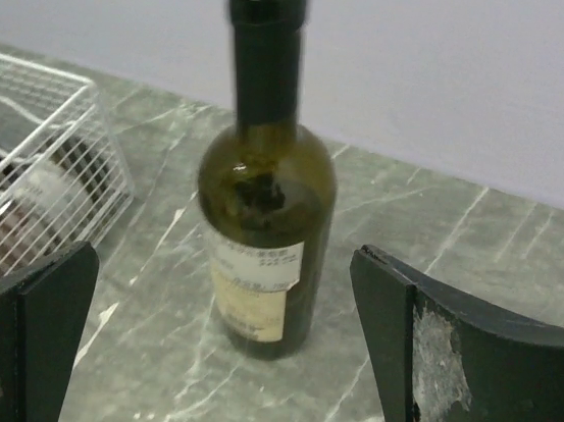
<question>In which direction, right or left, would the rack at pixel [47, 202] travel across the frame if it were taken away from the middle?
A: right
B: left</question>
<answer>B</answer>
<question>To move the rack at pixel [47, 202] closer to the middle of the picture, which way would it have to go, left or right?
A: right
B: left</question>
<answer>A</answer>
